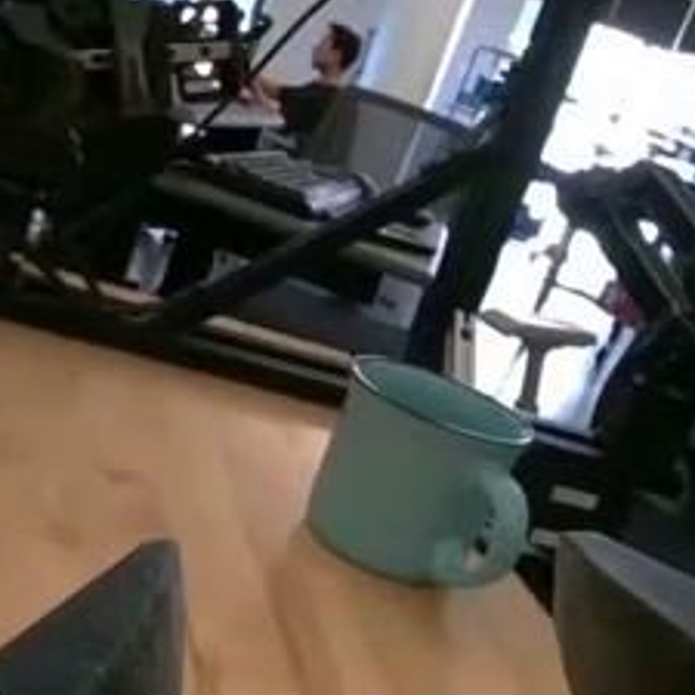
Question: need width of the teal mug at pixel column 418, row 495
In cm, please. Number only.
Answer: 10.9

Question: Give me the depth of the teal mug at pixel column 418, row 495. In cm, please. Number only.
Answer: 52.4

